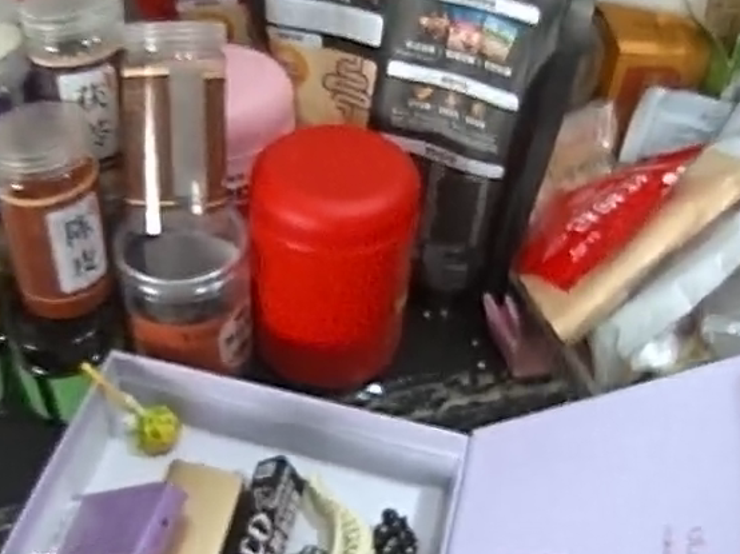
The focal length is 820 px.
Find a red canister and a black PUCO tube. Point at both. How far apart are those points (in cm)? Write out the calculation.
Red canister: at (334, 270), depth ≈ 46.8 cm
Black PUCO tube: at (251, 550), depth ≈ 42.3 cm
Difference across the image ≈ 15.7 cm
Depth difference = 46.8 - 42.3 = 4.5 cm
Distance = sqrt(difference across the image^2 + depth difference^2) = sqrt(15.7^2 + 4.5^2) = 16.3 cm
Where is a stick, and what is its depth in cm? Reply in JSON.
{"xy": [154, 430], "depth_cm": 49.5}
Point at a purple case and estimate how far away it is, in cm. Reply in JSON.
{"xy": [124, 526], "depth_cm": 41.4}
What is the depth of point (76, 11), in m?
0.409
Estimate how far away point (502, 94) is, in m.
0.466
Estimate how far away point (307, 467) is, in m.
0.506
